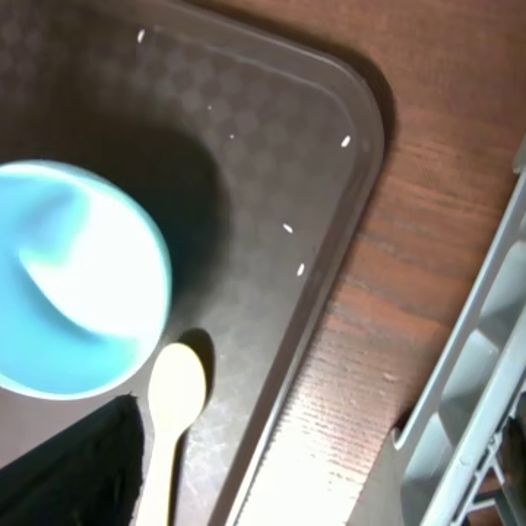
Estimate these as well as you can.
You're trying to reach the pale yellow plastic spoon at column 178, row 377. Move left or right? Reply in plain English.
The lateral correction needed for the pale yellow plastic spoon at column 178, row 377 is to the left.
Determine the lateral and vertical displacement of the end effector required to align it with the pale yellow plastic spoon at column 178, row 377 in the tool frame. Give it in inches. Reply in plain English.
The alignment correction needed for the pale yellow plastic spoon at column 178, row 377 in the gripper's frame is 3.2 in to the left and 4.0 in down.
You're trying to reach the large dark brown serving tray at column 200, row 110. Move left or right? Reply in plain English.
The lateral correction needed for the large dark brown serving tray at column 200, row 110 is to the left.
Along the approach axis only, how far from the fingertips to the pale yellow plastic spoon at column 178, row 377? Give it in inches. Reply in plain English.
The gripper's remaining advance to be level with the pale yellow plastic spoon at column 178, row 377 is 5.8 in.
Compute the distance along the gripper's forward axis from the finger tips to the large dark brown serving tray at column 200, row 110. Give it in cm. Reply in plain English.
The forward offset of the large dark brown serving tray at column 200, row 110 from the gripper's fingertips along the approach axis is 20.9 cm.
